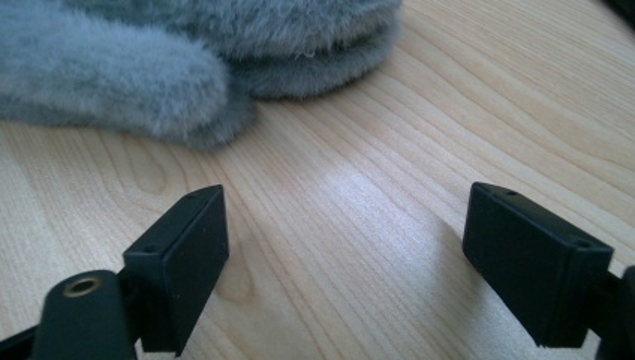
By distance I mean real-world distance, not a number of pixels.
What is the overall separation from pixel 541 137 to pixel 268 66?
4.25 inches

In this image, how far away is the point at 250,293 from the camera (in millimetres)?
97

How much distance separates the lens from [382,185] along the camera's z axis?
0.115 meters

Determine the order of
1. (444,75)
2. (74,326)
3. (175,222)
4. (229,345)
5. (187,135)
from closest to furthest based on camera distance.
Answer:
(74,326), (175,222), (229,345), (187,135), (444,75)

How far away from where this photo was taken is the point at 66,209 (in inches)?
4.34

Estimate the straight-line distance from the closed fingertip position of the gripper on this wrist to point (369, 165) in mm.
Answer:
17

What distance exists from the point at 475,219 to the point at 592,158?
0.237 ft

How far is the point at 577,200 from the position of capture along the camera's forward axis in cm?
11.1

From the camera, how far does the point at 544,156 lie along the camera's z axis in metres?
0.120

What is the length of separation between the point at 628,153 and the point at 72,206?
20.1 centimetres

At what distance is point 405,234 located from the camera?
0.106 metres

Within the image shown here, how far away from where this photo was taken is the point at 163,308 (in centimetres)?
5.9

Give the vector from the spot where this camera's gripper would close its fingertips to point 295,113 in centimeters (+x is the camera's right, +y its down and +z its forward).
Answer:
(-1.7, -3.3, 1.8)

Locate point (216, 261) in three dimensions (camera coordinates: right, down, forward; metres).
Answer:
(-0.025, 0.020, 0.080)

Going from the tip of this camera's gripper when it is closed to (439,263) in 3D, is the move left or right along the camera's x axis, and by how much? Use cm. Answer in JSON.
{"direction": "right", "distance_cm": 2.9}

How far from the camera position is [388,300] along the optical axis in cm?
9.6

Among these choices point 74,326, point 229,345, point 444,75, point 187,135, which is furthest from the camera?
point 444,75

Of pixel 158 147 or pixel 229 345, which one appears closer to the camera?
pixel 229 345

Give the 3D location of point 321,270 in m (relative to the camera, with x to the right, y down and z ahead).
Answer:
(0.001, 0.028, 0.100)

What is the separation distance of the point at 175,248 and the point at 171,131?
6.0 cm

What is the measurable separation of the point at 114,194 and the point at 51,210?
2.1 cm

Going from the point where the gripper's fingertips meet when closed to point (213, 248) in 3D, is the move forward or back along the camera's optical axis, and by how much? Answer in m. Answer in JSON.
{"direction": "back", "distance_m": 0.034}

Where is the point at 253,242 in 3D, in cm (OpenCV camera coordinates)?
(-2.0, 2.0, 10.5)

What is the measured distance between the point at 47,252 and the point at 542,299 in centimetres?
13.6

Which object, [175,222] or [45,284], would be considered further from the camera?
[45,284]

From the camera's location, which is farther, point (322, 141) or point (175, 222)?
point (322, 141)

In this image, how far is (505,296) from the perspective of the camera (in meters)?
0.074
